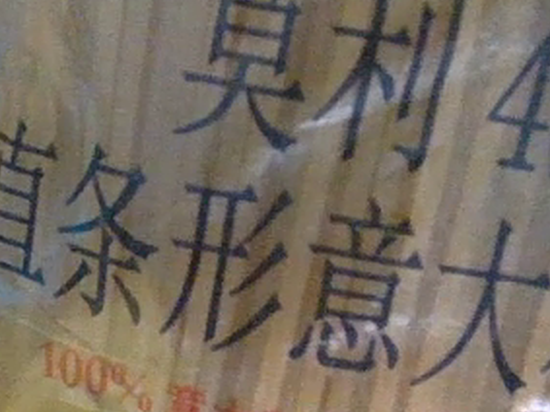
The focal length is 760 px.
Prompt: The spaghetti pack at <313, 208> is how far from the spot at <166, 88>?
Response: 1.5 centimeters

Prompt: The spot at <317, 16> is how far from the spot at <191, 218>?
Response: 1.9 centimeters

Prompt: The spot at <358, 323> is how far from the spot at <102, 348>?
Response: 2.2 centimeters

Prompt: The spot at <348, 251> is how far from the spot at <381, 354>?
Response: 0.9 centimeters

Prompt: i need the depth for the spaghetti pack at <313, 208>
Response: 6.1 centimeters

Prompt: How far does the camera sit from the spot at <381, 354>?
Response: 6.4 centimeters

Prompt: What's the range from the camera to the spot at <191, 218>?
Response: 6.2 centimeters

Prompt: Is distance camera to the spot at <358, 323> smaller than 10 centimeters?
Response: yes

